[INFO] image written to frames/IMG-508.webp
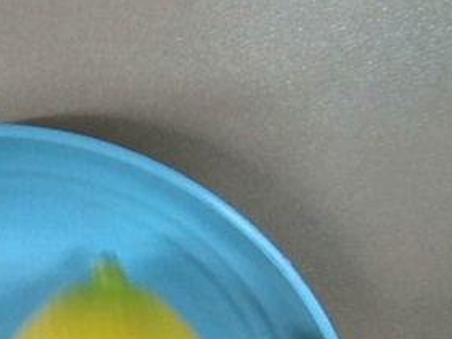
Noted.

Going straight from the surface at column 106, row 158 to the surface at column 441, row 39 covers 9.8 cm.
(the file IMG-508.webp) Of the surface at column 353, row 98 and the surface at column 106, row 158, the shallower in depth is the surface at column 106, row 158.
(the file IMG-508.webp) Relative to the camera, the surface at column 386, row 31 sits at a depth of 18.2 cm.
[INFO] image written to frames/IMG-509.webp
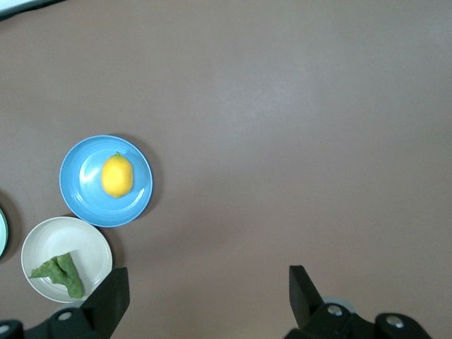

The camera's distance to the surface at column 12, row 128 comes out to 59.0 cm.
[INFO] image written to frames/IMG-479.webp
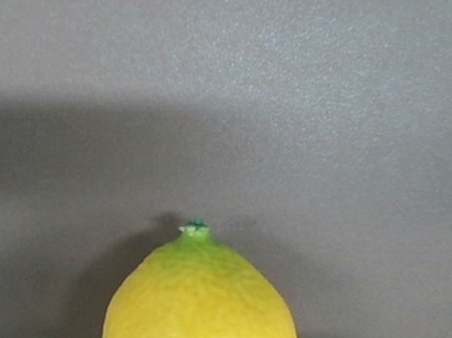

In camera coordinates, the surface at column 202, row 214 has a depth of 18.3 cm.
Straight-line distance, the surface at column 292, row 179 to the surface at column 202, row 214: 3.2 cm.
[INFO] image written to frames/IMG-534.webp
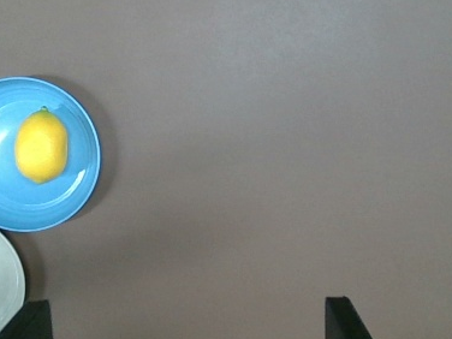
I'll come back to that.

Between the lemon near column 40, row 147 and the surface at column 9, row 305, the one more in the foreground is the lemon near column 40, row 147.
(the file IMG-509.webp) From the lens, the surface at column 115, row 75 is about 57.9 cm away.
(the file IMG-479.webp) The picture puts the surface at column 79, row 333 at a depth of 18.3 cm.
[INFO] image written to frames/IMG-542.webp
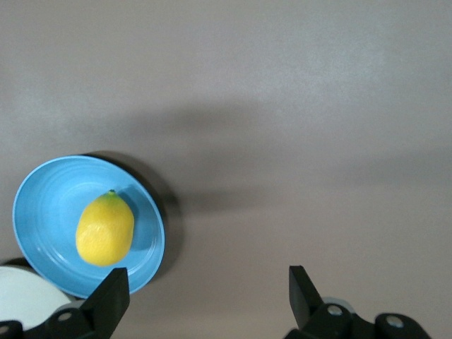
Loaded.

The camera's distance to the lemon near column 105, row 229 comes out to 30.0 cm.
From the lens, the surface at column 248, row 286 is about 36.9 cm away.
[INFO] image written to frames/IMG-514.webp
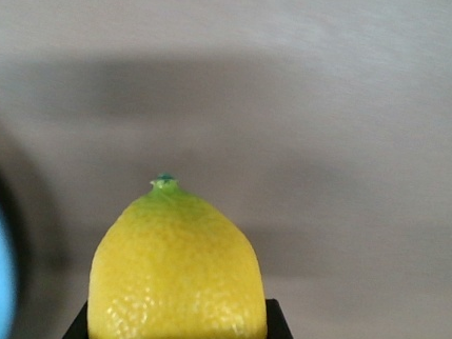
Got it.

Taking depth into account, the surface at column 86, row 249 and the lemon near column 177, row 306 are 13.5 cm apart.
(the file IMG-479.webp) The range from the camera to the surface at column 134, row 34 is 17.5 cm.
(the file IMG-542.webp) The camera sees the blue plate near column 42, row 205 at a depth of 35.4 cm.
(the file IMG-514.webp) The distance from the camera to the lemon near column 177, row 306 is 10.9 cm.
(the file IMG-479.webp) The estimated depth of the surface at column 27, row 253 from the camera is 17.8 cm.
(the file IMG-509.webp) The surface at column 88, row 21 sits 56.7 cm from the camera.
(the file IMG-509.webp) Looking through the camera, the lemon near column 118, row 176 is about 54.0 cm away.
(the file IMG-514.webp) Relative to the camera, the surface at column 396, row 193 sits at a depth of 20.6 cm.
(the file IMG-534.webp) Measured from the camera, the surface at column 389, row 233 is 63.5 cm away.
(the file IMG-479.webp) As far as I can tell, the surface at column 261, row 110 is 18.2 cm from the camera.
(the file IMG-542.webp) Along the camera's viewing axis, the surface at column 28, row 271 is 36.9 cm out.
